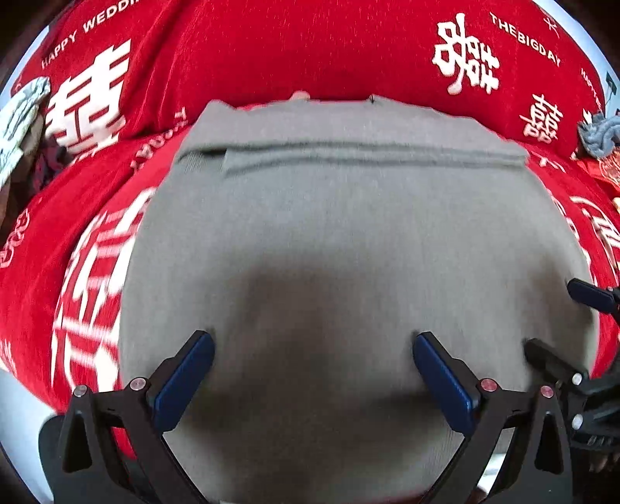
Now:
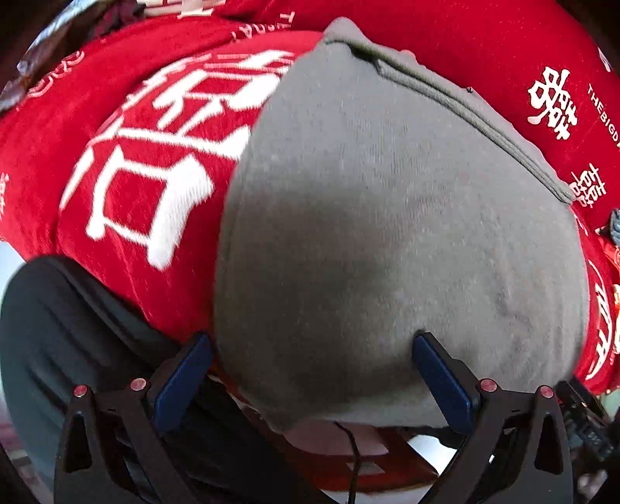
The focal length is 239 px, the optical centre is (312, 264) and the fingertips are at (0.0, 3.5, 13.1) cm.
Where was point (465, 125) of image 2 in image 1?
[339, 168]
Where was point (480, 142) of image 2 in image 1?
[365, 175]
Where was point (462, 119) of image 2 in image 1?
[333, 163]
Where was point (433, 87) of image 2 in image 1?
[287, 148]
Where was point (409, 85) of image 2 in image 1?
[258, 163]
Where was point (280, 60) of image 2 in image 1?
[144, 207]
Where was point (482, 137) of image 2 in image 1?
[366, 167]
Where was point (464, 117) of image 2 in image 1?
[334, 160]
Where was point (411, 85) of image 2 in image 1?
[260, 163]
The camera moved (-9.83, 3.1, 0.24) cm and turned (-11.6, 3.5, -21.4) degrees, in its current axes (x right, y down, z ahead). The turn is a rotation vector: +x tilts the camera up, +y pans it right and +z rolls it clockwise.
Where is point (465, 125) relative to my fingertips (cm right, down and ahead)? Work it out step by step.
Same point in image 1: (339, 168)
Lens distortion: too large to triangulate
Depth: about 15.2 cm
Right of the camera: about 13.5 cm
Down from the camera: about -12.4 cm
Offset = (right, down, depth) - fingertips = (13.5, -12.4, 15.2) - (0.0, 3.5, 13.1) = (13.5, -15.9, 2.1) cm
Between the fingers? no
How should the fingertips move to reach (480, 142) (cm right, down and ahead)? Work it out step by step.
Same point in image 1: (365, 175)
Lens distortion: too large to triangulate
Depth: about 14.8 cm
Right of the camera: about 14.5 cm
Down from the camera: about -10.6 cm
Offset = (right, down, depth) - fingertips = (14.5, -10.6, 14.8) - (0.0, 3.5, 13.1) = (14.5, -14.1, 1.7) cm
Between the fingers? no
